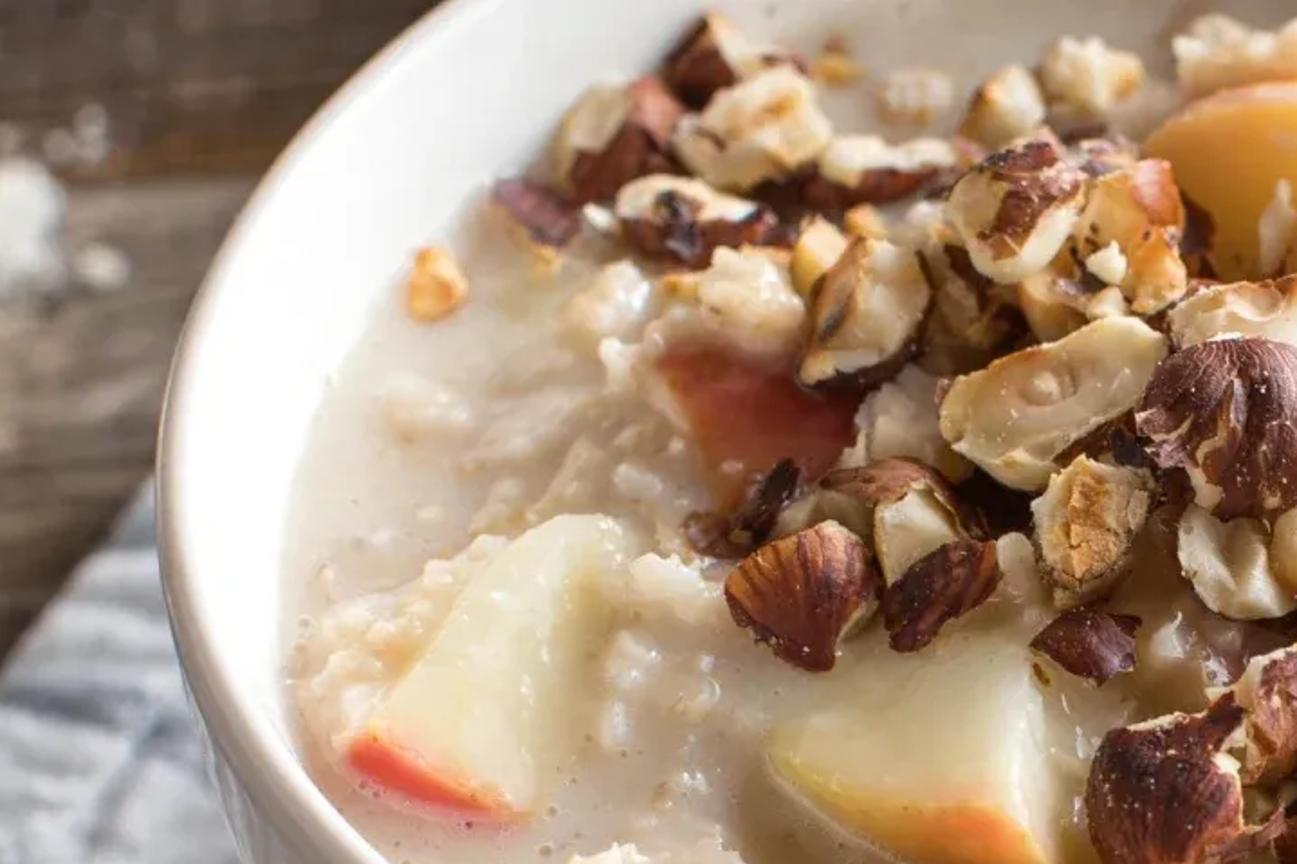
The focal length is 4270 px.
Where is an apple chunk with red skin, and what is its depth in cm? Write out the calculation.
Pixel: (938, 756)
Edge pixels: (821, 704), (1068, 816)
Size in pixels = sqrt((1068 - 821)**2 + (816 - 704)**2) = 271 px
Actual size ~ 1.9 cm
Depth = focal length * actual size / size in pixels = 4270 * 1.9 / 271 = 29.9 cm
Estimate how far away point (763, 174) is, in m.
0.349
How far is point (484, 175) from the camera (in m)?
0.359
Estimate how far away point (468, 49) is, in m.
0.349
